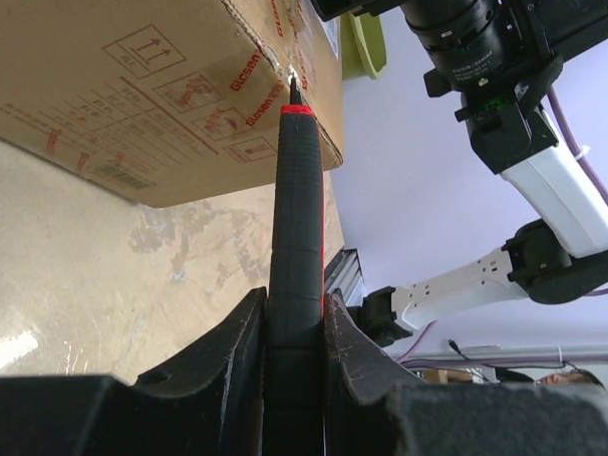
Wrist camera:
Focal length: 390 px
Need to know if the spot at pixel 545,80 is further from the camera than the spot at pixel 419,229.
No.
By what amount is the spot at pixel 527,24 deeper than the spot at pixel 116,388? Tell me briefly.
by 22.8 cm
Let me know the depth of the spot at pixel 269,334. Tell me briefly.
Roughly 11.6 cm from the viewpoint.
